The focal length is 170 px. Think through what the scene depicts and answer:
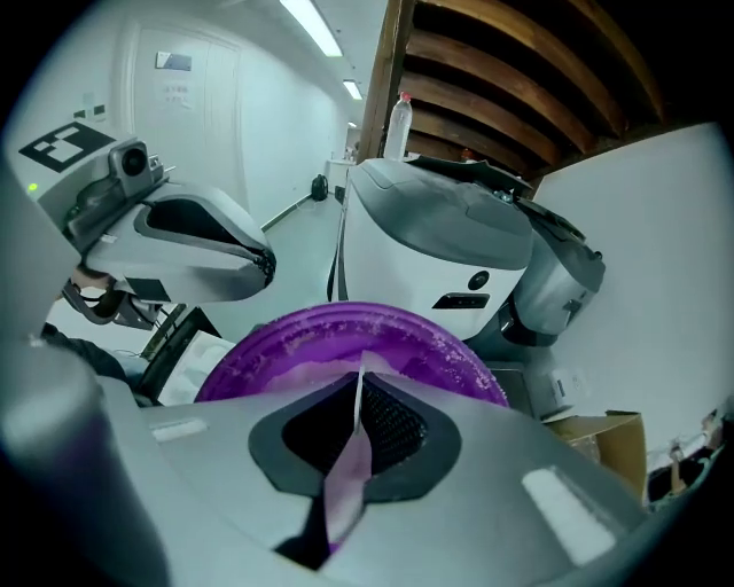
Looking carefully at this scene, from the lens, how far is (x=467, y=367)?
0.098m

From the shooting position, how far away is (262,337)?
102 millimetres

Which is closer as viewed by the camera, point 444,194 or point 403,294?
point 444,194

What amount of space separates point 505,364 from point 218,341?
1.824ft

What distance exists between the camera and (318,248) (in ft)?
7.025

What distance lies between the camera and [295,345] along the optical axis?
114 mm

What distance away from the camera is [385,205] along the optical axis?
290 mm

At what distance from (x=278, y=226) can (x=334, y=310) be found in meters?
2.926

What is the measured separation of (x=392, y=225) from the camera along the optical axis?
0.287 m

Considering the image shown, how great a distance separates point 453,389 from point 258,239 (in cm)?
16.1

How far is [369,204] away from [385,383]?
12.13 inches

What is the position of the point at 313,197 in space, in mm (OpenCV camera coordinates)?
(-1137, -2028, 3545)

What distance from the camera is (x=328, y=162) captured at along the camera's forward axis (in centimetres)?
340.0

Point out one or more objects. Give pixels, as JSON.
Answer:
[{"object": "thin lilac strip", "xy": [349, 479]}]

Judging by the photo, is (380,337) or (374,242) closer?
(380,337)

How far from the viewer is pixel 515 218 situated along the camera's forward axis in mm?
252

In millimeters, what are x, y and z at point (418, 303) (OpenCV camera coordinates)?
(113, 31, 358)

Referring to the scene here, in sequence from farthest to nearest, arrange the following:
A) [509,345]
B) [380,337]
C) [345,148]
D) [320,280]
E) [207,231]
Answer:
[345,148], [320,280], [509,345], [380,337], [207,231]
